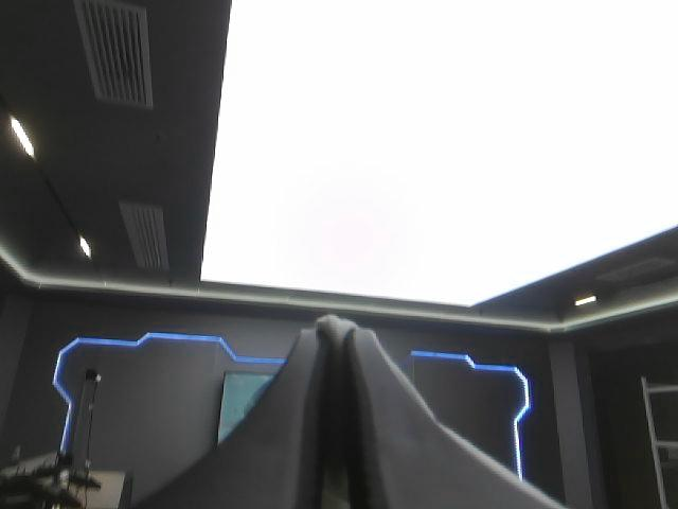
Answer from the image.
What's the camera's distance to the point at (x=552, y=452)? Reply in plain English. Along the camera's viewing axis, the point at (x=552, y=452) is 3.40 m out.
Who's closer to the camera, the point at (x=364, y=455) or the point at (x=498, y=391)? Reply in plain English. Between the point at (x=364, y=455) and the point at (x=498, y=391), the one that comes first in depth is the point at (x=364, y=455).
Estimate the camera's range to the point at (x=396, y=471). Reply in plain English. Measured from the camera, the point at (x=396, y=471) is 0.07 m away.
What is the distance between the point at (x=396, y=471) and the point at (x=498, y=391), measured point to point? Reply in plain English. From the point at (x=396, y=471) to the point at (x=498, y=391) it is 3.63 m.
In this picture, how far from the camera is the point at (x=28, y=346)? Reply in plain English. Measured from the camera, the point at (x=28, y=346) is 2.73 m away.
